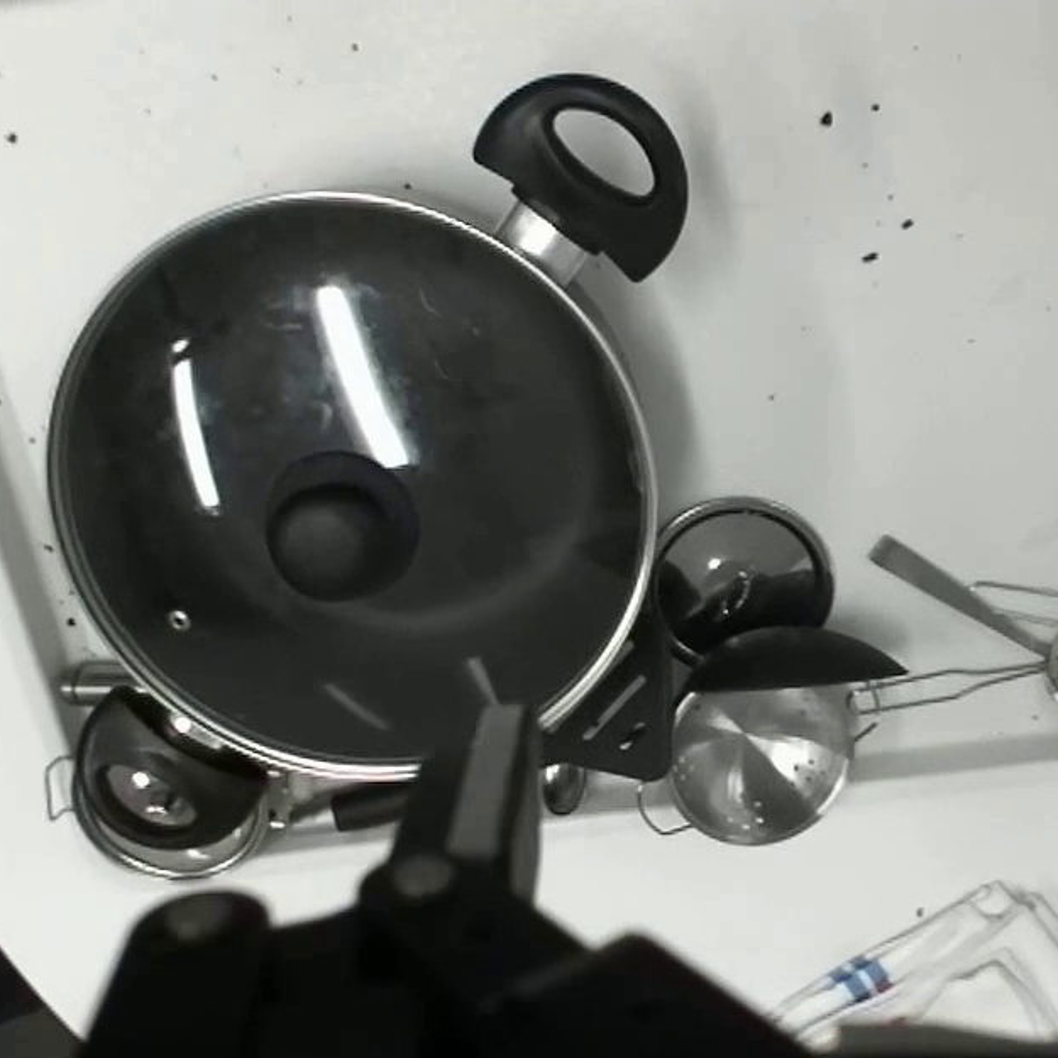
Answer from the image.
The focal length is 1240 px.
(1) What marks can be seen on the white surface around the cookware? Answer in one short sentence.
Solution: The white surface is dotted with small dark specks.
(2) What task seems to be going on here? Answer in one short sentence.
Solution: A gripper seems to be handling or sorting cookware in a white basin or tray.
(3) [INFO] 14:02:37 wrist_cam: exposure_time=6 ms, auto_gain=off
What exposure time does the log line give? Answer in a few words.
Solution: 6 ms
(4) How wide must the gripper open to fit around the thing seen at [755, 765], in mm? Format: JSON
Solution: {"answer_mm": 87}
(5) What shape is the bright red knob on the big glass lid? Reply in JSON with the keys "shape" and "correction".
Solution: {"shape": "round", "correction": "The knob is black, not bright red."}
